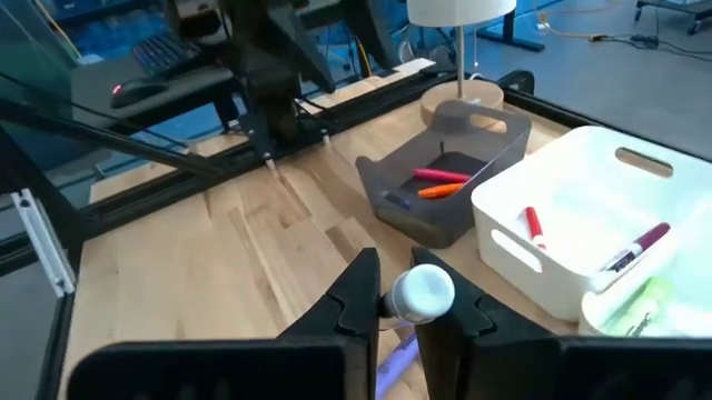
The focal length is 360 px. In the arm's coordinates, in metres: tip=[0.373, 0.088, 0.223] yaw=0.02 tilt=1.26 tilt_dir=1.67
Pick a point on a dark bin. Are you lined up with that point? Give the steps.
Dark bin: at (446, 182)
Going straight down, the gripper lands: below the picture
Gap right in the picture ≈ 0.054 m
Gap up in the picture ≈ 0.333 m
Picture right, in the arm's axes = (cos(yaw), sin(yaw)) = (cos(0.02), sin(0.02)) = (1.000, 0.020)
Picture up, in the arm's axes = (-sin(yaw), cos(yaw)) = (-0.020, 1.000)
Move = gap right × picture right + gap up × picture up = 0.054 × (1.000, 0.020) + 0.333 × (-0.020, 1.000) = (0.047, 0.334) m
New position = tip + move = (0.373, 0.088) + (0.047, 0.334) = (0.420, 0.422) m
Distance to move = √(0.047² + 0.334²) = 0.337 m
Lined up (within 0.02 m)? 0.337 ≥ 0.02, so no
